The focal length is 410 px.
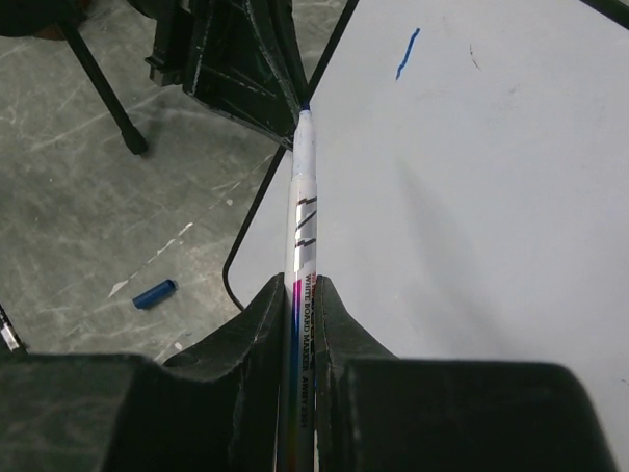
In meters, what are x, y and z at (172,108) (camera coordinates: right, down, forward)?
(-0.149, -0.133, 0.425)

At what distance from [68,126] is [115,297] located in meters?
0.20

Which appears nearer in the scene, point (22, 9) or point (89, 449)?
point (89, 449)

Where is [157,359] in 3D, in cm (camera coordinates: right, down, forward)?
(-14.7, 11.5, 38.0)

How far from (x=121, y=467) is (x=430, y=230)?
0.734 ft

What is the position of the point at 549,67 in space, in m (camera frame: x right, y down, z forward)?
(0.110, -0.079, 0.189)

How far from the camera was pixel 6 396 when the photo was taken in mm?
32

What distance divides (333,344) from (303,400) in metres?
0.03

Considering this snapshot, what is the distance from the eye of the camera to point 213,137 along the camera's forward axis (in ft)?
1.34

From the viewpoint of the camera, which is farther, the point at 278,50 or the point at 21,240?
the point at 21,240

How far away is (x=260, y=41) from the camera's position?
0.22 meters

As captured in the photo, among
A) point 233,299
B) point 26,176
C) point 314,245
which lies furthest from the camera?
point 26,176

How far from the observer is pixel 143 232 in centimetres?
40.5

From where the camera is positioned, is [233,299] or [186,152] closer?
[233,299]

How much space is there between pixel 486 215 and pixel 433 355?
9.6 centimetres

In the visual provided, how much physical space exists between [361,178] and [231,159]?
18.6cm

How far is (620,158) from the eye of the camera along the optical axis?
0.595 feet

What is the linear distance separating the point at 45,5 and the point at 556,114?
29.4 cm

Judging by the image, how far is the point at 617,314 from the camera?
0.19 metres

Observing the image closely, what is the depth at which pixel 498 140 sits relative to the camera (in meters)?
0.21

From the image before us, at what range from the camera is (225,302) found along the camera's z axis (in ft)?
1.24

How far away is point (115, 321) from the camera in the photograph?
39.4cm

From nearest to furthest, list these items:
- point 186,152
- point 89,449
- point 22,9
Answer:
1. point 89,449
2. point 22,9
3. point 186,152
